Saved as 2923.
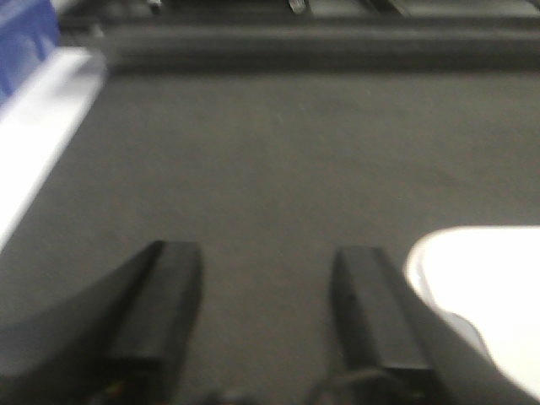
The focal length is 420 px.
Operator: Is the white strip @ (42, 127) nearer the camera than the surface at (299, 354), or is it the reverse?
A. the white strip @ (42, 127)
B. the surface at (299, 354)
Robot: B.
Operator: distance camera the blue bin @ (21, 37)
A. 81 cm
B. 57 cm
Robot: A.
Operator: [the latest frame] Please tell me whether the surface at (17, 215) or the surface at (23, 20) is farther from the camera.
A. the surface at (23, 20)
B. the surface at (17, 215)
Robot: A.
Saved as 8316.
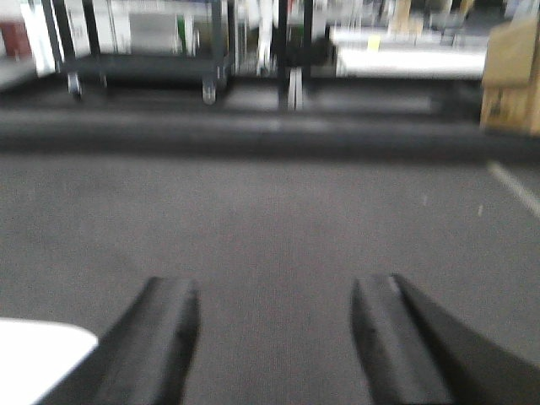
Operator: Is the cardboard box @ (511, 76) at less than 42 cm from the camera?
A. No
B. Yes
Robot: A.
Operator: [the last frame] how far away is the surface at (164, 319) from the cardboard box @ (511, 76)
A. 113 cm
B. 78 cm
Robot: A.
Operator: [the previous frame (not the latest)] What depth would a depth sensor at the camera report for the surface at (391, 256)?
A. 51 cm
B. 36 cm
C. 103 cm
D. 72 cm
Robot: A.
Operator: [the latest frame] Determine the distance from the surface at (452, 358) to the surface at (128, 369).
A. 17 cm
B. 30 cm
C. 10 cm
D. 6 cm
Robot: D.
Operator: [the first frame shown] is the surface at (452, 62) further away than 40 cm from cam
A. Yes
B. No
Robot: A.
